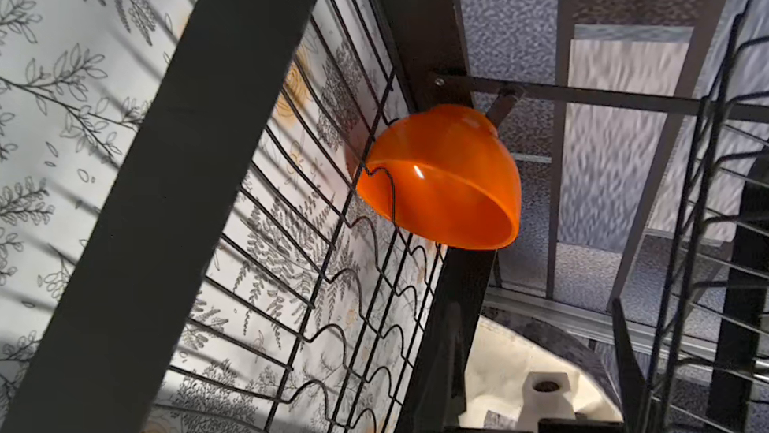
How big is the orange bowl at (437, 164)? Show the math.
True span ~ 9.3 cm
Edges: (373, 145), (521, 199)
Apparent span = sqrt((521 - 373)**2 + (199 - 145)**2) = 158 px
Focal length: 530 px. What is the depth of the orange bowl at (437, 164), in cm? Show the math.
Distance from the camera = focal length * true span / apparent span = 530 * 9.3 / 158 = 31.2 cm
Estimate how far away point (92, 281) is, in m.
0.16
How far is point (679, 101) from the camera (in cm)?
26.8
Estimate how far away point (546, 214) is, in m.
0.65
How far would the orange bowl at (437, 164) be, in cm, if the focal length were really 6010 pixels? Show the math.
Distance from the camera = focal length * true span / apparent span = 6010 * 9.3 / 158 = 353.8 cm
